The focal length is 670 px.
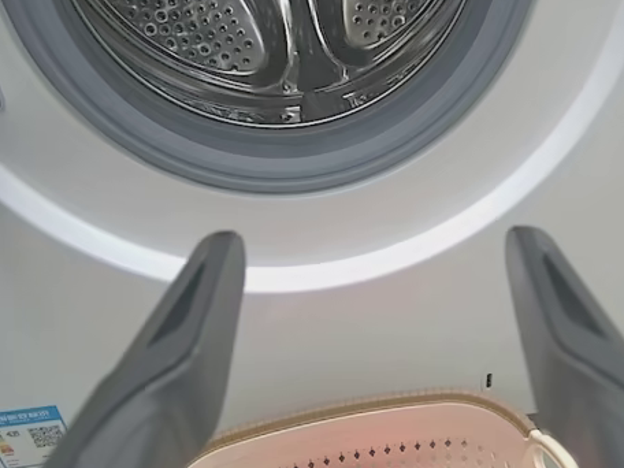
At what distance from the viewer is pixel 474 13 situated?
0.387 m

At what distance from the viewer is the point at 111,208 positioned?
442 mm

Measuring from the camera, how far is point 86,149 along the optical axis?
1.366ft

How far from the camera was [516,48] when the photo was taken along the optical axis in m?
0.394

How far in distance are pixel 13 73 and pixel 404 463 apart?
0.353 meters

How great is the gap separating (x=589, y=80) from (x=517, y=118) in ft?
0.166

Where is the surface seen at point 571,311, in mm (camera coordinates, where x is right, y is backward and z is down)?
(31, -81, 9)

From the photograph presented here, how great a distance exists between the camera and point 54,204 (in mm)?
433

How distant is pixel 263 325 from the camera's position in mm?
485

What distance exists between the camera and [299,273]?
474 millimetres

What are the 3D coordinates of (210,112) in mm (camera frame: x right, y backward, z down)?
(-67, -443, -79)

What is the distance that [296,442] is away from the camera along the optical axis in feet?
1.561

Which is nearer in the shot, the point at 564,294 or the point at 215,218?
the point at 564,294

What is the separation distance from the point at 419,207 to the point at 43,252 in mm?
241

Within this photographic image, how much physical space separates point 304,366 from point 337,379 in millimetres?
30

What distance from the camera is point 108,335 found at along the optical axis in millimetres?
478

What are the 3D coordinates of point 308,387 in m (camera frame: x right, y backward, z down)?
(-0.002, -0.525, 0.113)

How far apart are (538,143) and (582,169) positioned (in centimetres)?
3.3

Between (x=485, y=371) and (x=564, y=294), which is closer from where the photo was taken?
(x=564, y=294)

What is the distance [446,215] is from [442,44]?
0.389ft
